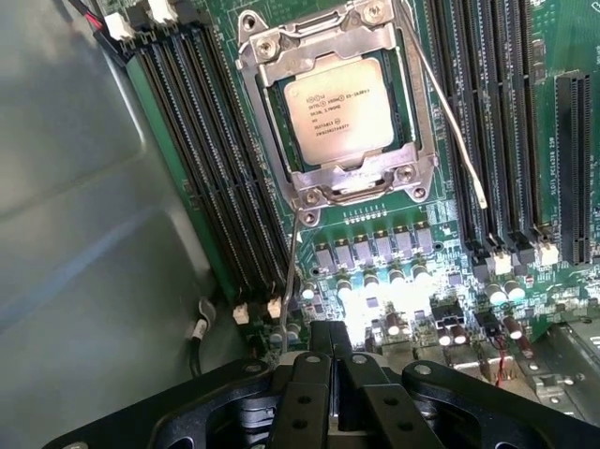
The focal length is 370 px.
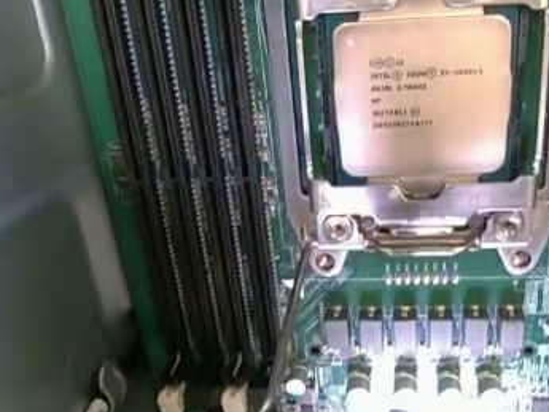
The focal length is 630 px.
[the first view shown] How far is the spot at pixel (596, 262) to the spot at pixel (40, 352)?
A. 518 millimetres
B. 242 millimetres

B

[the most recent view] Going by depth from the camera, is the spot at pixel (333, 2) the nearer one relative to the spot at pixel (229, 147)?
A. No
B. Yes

B

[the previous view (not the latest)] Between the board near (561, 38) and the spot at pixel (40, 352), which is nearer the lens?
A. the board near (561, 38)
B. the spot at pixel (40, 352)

B

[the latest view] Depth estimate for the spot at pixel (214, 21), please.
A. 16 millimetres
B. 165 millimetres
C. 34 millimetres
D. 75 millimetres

B

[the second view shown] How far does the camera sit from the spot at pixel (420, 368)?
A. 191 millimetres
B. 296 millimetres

A

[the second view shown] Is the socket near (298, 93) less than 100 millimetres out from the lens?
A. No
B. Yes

A

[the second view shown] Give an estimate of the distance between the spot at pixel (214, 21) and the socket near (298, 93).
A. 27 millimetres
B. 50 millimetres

A

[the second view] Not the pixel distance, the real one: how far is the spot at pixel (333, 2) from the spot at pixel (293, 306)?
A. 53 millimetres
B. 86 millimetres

B

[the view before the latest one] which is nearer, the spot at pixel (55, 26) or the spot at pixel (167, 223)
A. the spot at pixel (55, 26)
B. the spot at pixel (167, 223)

A

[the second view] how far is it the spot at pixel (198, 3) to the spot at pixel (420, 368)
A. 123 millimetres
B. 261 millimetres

A

